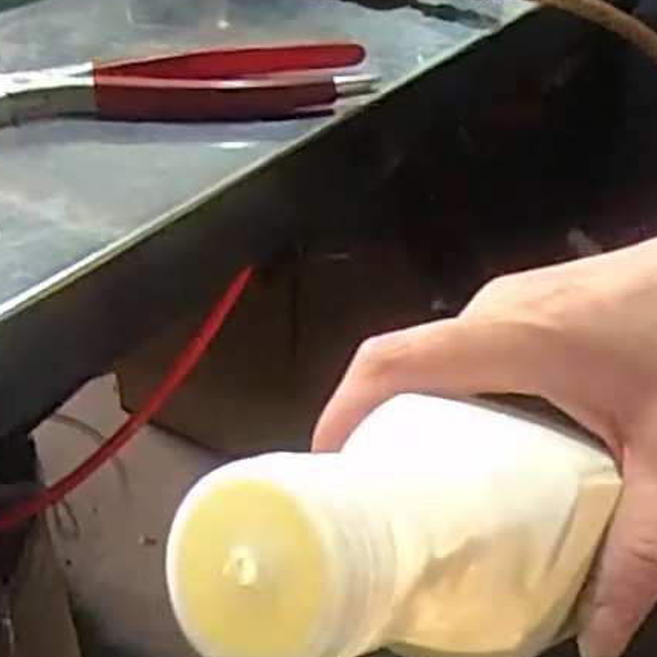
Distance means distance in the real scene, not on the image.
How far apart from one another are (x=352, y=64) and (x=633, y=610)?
278 mm

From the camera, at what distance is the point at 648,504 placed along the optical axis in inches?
9.66

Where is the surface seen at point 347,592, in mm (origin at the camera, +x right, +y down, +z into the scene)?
(3, 46, 165)

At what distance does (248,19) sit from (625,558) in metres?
0.366

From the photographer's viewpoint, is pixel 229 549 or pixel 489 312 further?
pixel 489 312

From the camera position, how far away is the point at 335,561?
0.164 m

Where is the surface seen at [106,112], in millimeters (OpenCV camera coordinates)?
(-88, -86, 380)

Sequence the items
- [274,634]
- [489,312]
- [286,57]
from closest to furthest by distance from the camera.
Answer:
[274,634] < [489,312] < [286,57]

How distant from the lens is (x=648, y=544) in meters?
0.240

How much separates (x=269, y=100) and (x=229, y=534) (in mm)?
257

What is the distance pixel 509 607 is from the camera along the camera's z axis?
0.212 metres

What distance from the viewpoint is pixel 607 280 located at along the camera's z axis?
265 mm

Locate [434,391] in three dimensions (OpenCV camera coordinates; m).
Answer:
(0.028, 0.017, 0.250)

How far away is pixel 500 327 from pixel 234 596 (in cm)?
11.4

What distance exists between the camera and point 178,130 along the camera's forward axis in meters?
0.381

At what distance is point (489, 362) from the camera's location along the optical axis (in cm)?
25.1

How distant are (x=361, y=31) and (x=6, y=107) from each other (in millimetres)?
200

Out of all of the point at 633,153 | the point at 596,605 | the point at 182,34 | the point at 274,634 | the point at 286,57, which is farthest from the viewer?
the point at 633,153

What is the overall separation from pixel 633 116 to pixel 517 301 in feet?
0.936

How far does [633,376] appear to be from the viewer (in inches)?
9.90

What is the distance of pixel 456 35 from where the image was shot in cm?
48.6

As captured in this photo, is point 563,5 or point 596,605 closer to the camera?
point 596,605
